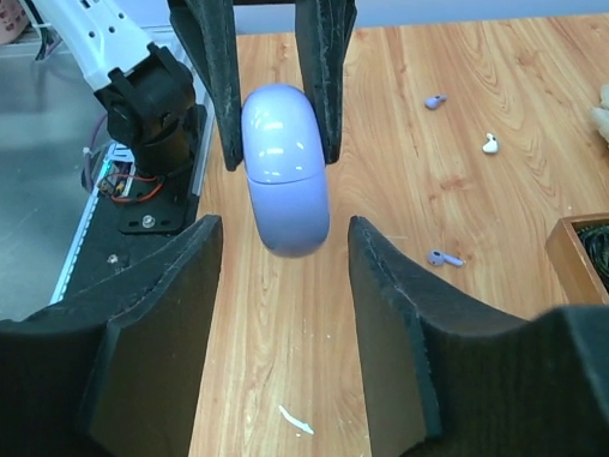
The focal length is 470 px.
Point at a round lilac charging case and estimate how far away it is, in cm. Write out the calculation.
Location: (279, 130)
Endpoints: (271, 86), (300, 256)
Apparent span = sqrt((300 - 271)**2 + (256 - 86)**2) = 172 px
Physical span ~ 4.6 cm
Distance = focal length * physical span / apparent span = 470 * 4.6 / 172 = 12.6 cm
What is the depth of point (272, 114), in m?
0.12
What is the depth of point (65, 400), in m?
0.06
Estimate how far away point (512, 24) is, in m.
0.71
